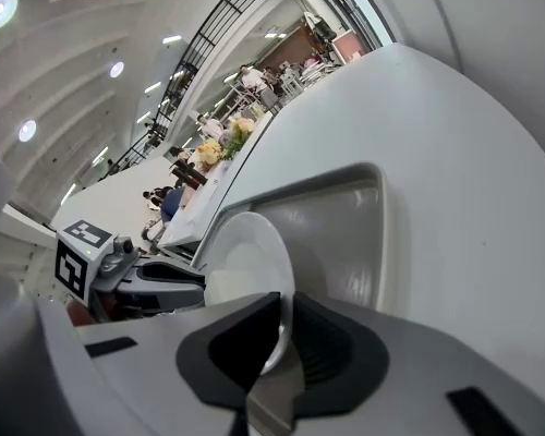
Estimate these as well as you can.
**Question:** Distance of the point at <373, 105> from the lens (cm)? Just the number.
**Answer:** 23.1

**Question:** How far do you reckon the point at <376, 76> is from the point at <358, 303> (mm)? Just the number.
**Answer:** 491

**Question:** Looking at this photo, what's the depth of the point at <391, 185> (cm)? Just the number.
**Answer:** 13.5

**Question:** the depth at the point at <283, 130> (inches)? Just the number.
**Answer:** 19.6

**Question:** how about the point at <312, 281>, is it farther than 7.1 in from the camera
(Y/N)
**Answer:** N

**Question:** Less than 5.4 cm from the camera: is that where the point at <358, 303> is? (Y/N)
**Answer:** N

